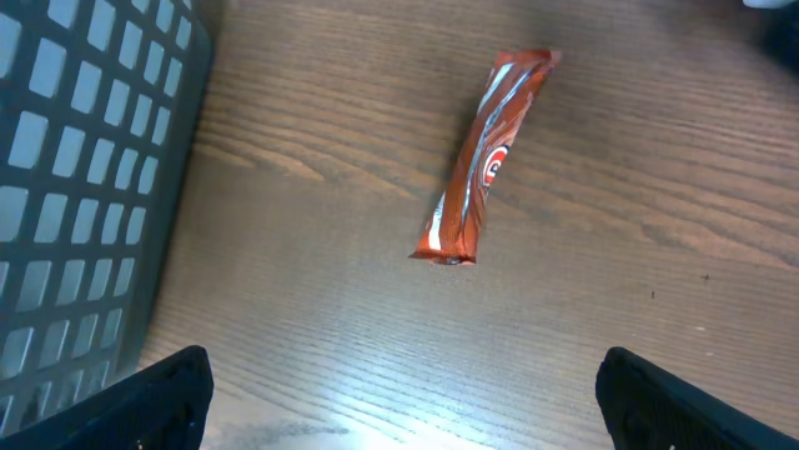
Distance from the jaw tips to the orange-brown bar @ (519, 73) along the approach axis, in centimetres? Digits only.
23.3
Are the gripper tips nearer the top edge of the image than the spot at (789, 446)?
yes
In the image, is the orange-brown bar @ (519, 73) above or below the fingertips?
above
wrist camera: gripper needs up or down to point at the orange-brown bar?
up
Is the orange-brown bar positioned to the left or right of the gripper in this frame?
right
